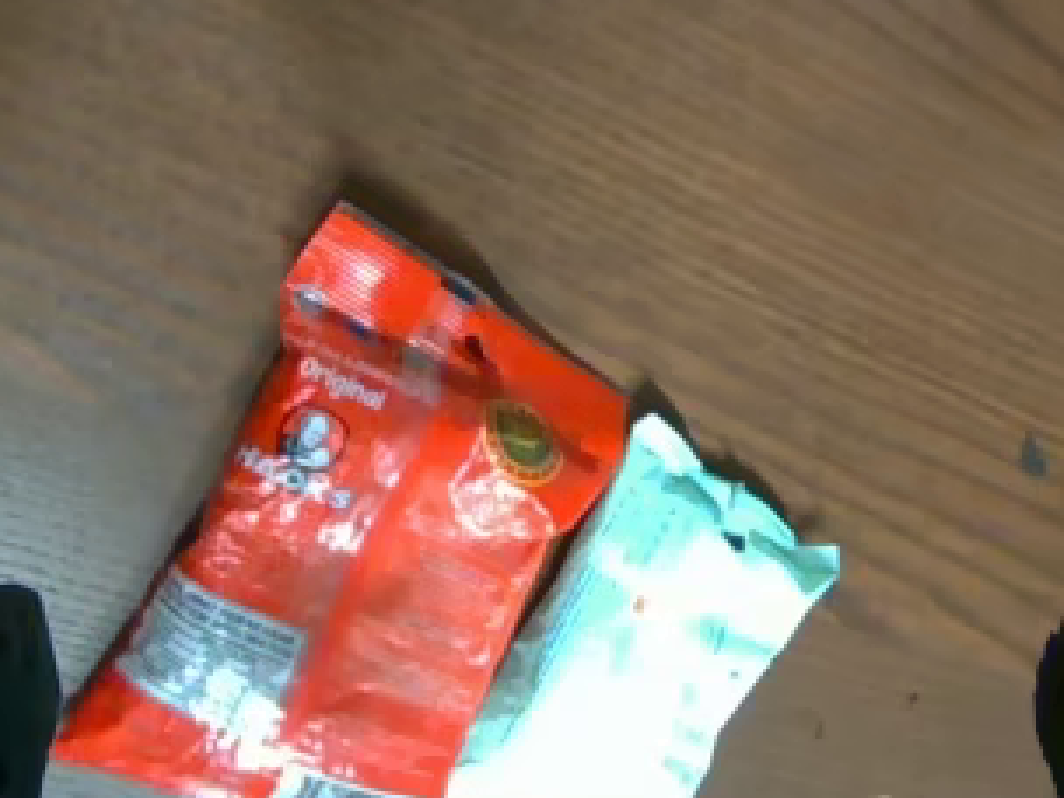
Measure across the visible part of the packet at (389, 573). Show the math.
Real size ~ 9.0 cm
Edge pixels: (217, 488), (508, 633)
Apparent size = sqrt((508 - 217)**2 + (633 - 488)**2) = 325 px
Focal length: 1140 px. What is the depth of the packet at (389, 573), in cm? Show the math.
Depth = focal length * real size / apparent size = 1140 * 9.0 / 325 = 31.6 cm
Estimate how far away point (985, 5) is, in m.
0.409
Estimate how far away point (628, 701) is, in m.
0.334
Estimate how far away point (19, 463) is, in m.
0.309
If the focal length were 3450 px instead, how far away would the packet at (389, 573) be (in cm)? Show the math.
Depth = focal length * real size / apparent size = 3450 * 9.0 / 325 = 95.5 cm
